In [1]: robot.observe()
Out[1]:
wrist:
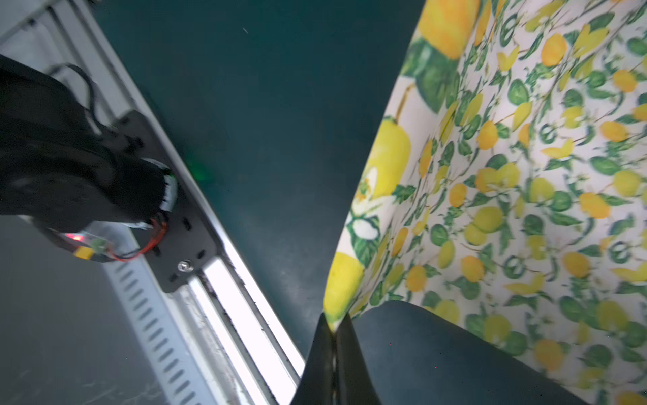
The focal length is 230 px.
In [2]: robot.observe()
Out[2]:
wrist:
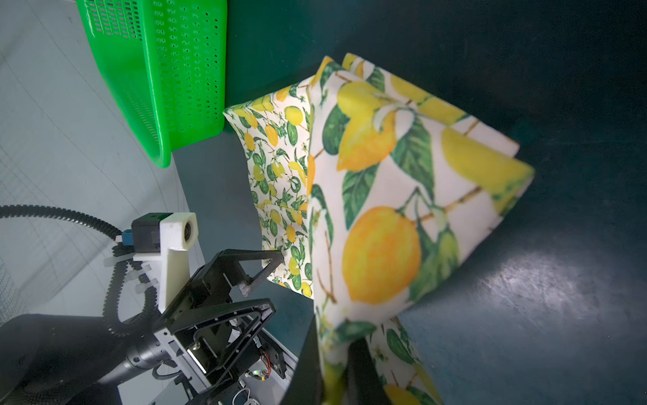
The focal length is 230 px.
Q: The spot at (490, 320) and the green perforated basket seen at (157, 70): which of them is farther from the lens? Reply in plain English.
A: The green perforated basket seen at (157, 70) is the farther one.
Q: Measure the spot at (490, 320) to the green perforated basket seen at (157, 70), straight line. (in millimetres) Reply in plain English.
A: They're about 360 mm apart.
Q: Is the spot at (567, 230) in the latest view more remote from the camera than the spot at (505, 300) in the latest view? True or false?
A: false
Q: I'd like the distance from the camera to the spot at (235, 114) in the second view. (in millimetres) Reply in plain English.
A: Around 287 mm.
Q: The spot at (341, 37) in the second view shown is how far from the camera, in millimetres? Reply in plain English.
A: 186 mm.
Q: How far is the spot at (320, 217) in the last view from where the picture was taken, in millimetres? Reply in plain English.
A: The spot at (320, 217) in the last view sits about 71 mm away.
